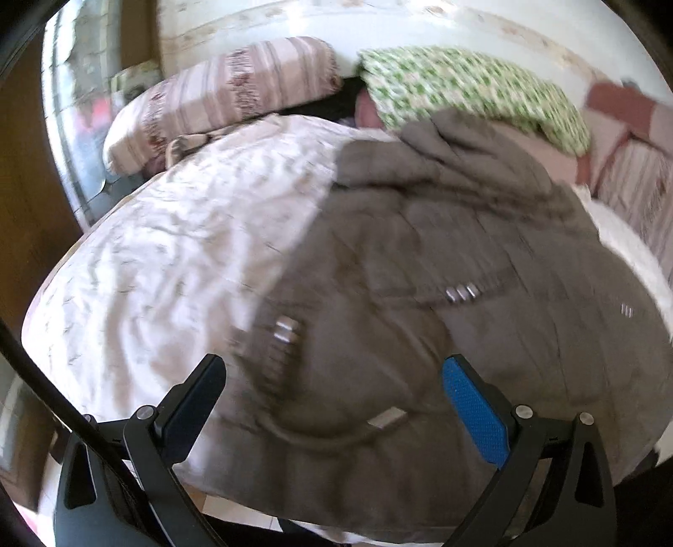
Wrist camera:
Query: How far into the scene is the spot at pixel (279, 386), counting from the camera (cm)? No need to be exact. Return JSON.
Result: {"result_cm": 13}
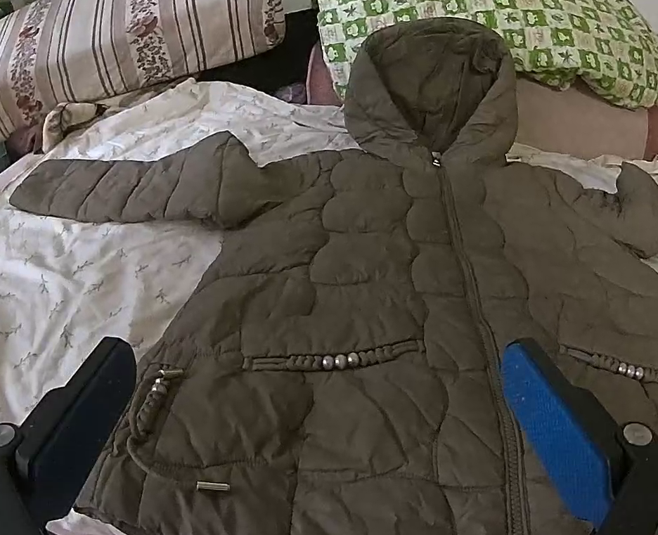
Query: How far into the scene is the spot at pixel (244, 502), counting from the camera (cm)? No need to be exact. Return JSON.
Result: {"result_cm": 22}
